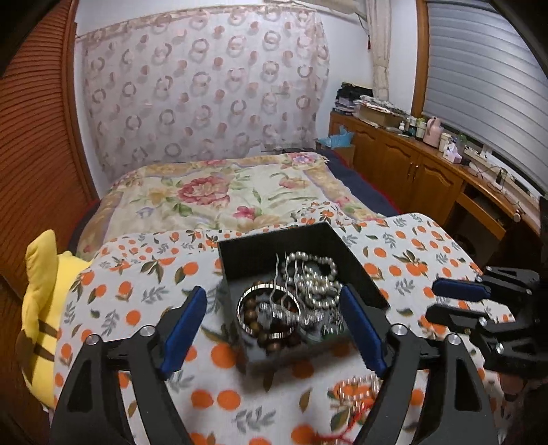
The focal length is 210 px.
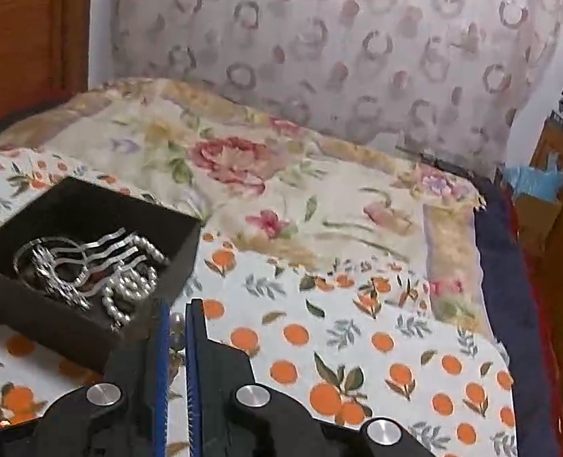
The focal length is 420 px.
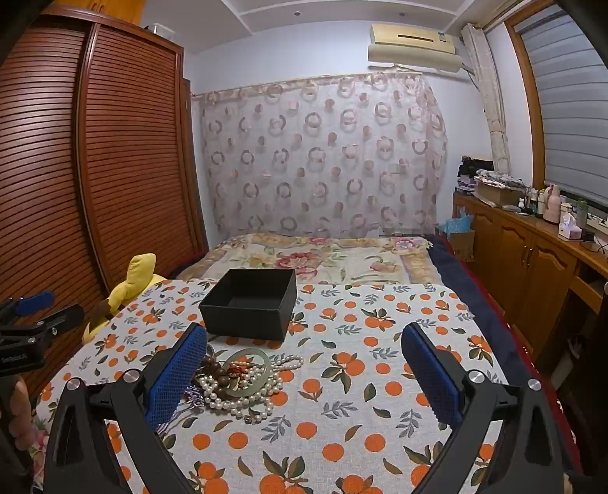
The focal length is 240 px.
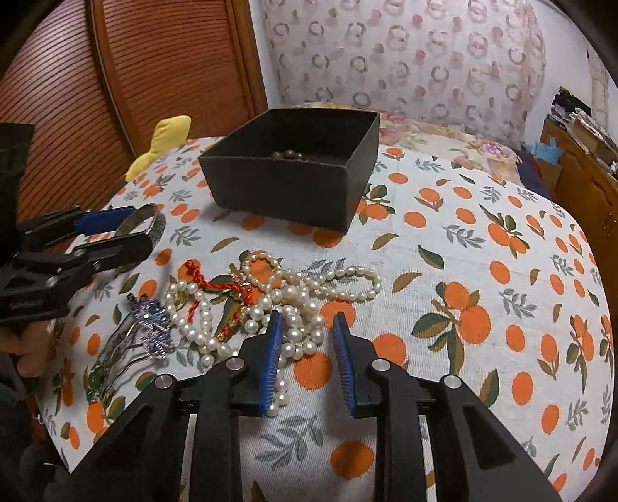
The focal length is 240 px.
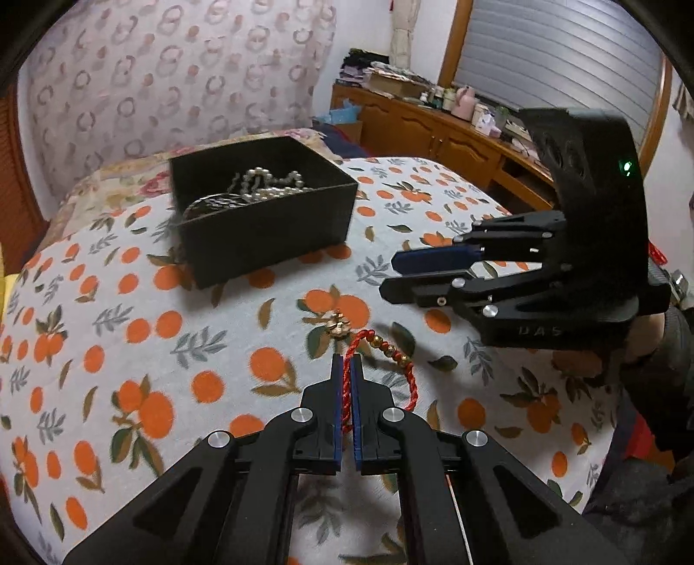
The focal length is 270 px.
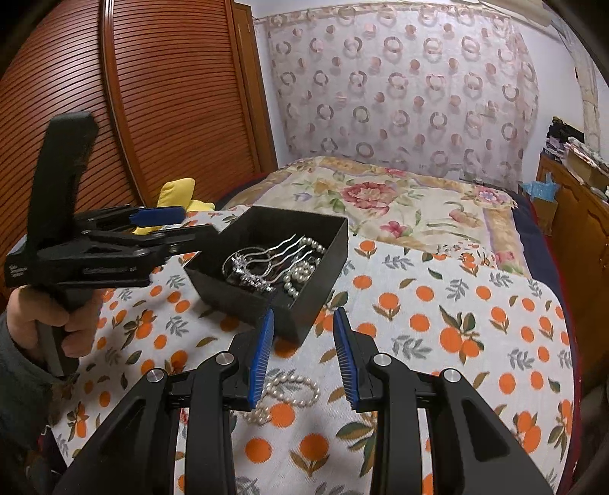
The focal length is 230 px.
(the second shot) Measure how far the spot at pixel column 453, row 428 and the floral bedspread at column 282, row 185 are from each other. Roughly 85.5cm
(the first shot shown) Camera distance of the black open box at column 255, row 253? Roughly 23.0cm
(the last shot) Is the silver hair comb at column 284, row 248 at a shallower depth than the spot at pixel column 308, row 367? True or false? False
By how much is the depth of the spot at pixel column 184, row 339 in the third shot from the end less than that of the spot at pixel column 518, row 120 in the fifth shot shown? 102.2cm
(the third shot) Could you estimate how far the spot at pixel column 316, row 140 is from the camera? Roughly 199.5cm
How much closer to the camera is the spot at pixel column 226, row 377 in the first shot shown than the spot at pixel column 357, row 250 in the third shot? 120.7cm
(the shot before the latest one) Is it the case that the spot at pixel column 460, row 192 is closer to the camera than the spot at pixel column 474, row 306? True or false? False
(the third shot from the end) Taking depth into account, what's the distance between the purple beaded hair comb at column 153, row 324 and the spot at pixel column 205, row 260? Roughly 6.7cm
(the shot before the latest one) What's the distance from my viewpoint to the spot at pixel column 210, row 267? Roughly 15.8cm
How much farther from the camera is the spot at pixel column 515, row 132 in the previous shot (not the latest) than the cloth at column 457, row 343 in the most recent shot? 100.8cm
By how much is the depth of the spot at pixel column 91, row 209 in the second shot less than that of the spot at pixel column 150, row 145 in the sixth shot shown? 35.7cm
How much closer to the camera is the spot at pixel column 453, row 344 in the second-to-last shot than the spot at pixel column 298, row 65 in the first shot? 130.7cm
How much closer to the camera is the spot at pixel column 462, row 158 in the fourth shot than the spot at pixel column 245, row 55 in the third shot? 100.0cm
